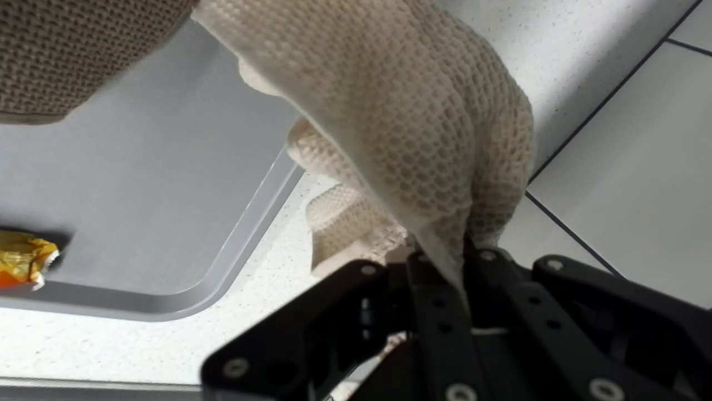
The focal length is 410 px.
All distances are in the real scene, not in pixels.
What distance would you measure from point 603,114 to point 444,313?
42.1cm

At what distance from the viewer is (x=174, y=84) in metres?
0.272

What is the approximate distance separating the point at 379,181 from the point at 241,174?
229mm

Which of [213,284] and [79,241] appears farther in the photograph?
[213,284]

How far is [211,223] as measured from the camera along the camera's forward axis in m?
0.349

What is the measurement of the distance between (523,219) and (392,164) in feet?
1.279

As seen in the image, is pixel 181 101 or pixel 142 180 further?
pixel 142 180

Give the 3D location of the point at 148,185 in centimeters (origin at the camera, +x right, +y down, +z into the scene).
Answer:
(-16.0, -0.8, 30.9)

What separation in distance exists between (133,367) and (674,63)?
0.619 meters

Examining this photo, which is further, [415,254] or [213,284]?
[213,284]

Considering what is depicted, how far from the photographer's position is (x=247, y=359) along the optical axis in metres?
0.084

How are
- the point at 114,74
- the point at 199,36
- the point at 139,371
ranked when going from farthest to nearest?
1. the point at 139,371
2. the point at 199,36
3. the point at 114,74

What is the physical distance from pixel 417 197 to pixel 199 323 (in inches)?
14.61

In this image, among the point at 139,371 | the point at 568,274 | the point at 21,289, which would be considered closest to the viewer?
the point at 568,274

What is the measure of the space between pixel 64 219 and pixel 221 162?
0.393ft

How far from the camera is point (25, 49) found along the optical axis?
0.640ft

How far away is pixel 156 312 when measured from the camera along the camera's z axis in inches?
14.62

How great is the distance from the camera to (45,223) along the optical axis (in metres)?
0.298

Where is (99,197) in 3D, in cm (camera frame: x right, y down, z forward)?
(-19.3, 0.1, 30.1)

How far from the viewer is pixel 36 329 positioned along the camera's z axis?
13.97 inches

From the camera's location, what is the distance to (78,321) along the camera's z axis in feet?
1.197

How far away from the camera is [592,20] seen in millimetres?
359

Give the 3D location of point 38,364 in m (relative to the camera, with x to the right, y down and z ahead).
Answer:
(-0.301, 0.157, 0.380)
